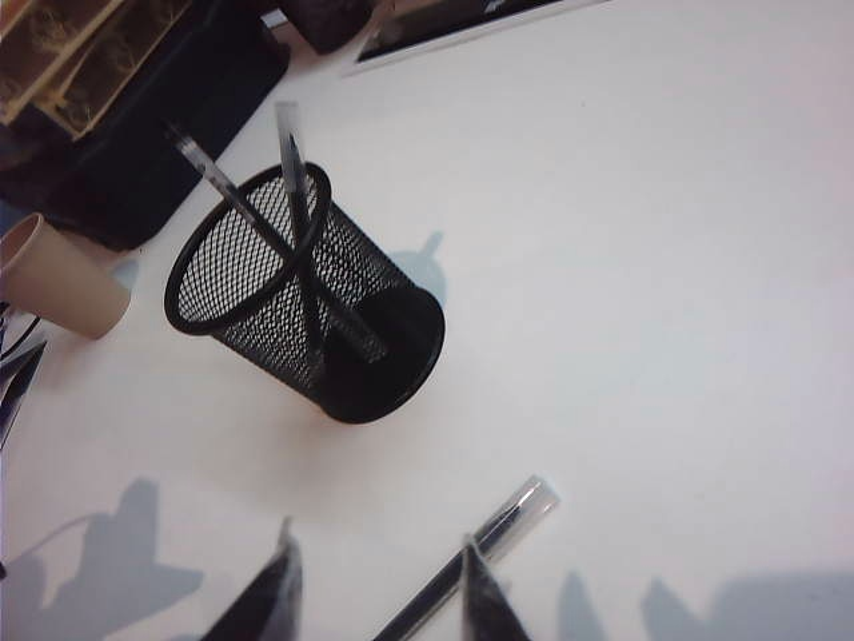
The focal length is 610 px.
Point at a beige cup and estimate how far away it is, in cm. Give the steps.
Position in the image: (60, 281)
Edges: (35, 315), (81, 251)
Span in pixels = √((81 − 35)² + (315 − 251)²) = 79 px
Real span ≈ 6.1 cm
Depth = focal length × real span / span in pixels = 610 × 6.1 / 79 = 47.1 cm
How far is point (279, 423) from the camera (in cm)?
33.2
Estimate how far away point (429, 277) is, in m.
0.334
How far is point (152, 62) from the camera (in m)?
0.581
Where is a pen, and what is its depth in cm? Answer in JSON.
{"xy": [497, 540], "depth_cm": 22.7}
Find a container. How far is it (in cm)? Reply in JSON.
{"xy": [300, 301], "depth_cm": 24.1}
